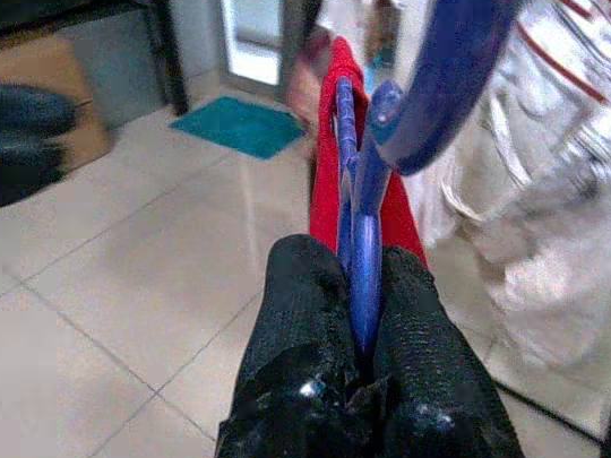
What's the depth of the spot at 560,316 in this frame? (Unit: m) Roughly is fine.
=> 0.54 m
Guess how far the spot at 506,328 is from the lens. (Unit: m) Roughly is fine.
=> 0.62 m
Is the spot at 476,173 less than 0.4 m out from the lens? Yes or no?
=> No
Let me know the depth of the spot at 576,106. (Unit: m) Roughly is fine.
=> 0.48 m
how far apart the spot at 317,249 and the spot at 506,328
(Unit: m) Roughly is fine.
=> 0.63 m
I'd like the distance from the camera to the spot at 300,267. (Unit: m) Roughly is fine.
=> 0.07 m
